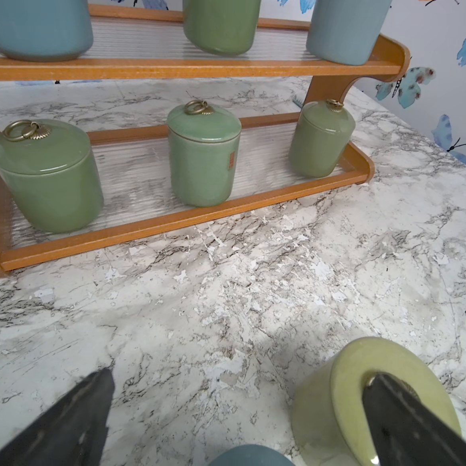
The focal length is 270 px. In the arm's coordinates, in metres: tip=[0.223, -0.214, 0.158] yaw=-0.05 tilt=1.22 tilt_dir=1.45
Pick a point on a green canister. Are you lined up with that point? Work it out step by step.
Green canister: pixel (42, 157)
Spot straight below the gripper: (198, 442)
Gap right in the picture ≈ -0.151 m
Gap up in the picture ≈ 0.163 m
Picture right, in the arm's axes = (cos(yaw), sin(yaw)) = (cos(-0.05), sin(-0.05)) = (0.999, -0.050)
Picture up, in the arm's axes = (-sin(yaw), cos(yaw)) = (0.050, 0.999)
Move = gap right × picture right + gap up × picture up = -0.151 × (0.999, -0.050) + 0.163 × (0.050, 0.999) = (-0.143, 0.170) m
Target = tip + move = (0.223, -0.214) + (-0.143, 0.170) = (0.080, -0.044) m
Distance to move = √((-0.143)² + 0.170²) = 0.222 m
Lined up (within 0.02 m)? 0.222 ≥ 0.02, so no
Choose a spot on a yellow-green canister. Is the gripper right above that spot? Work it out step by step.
Yellow-green canister: pixel (324, 131)
Spot straight below the gripper: (198, 442)
Gap right in the picture ≈ 0.127 m
Gap up in the picture ≈ 0.298 m
Picture right, in the arm's axes = (cos(yaw), sin(yaw)) = (cos(-0.05), sin(-0.05)) = (0.999, -0.050)
Picture up, in the arm's axes = (-sin(yaw), cos(yaw)) = (0.050, 0.999)
Move = gap right × picture right + gap up × picture up = 0.127 × (0.999, -0.050) + 0.298 × (0.050, 0.999) = (0.142, 0.291) m
Target = tip + move = (0.223, -0.214) + (0.142, 0.291) = (0.365, 0.077) m
Distance to move = √(0.142² + 0.291²) = 0.324 m
Lined up (within 0.02 m)? 0.324 ≥ 0.02, so no
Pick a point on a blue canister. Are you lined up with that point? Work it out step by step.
Blue canister: pixel (350, 9)
Spot straight below the gripper: (198, 442)
Gap right in the picture ≈ 0.109 m
Gap up in the picture ≈ 0.320 m
Picture right, in the arm's axes = (cos(yaw), sin(yaw)) = (cos(-0.05), sin(-0.05)) = (0.999, -0.050)
Picture up, in the arm's axes = (-sin(yaw), cos(yaw)) = (0.050, 0.999)
Move = gap right × picture right + gap up × picture up = 0.109 × (0.999, -0.050) + 0.320 × (0.050, 0.999) = (0.125, 0.314) m
Target = tip + move = (0.223, -0.214) + (0.125, 0.314) = (0.348, 0.100) m
Distance to move = √(0.125² + 0.314²) = 0.338 m
Lined up (within 0.02 m)? 0.338 ≥ 0.02, so no
